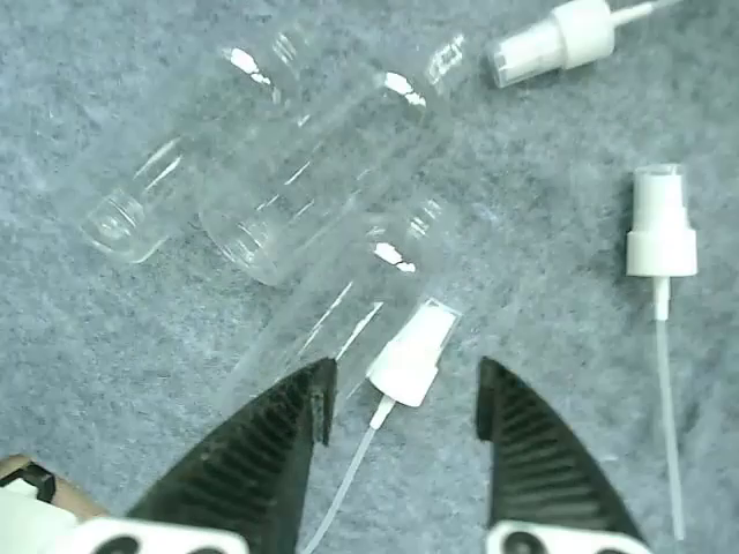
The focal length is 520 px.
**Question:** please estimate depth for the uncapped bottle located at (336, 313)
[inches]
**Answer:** 8.5 in

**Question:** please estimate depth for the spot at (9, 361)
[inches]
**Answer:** 9.1 in

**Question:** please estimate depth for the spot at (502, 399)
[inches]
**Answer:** 4.4 in

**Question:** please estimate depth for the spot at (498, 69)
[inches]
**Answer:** 7.6 in

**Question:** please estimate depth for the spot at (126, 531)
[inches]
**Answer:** 2.6 in

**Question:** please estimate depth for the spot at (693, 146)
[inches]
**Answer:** 7.9 in

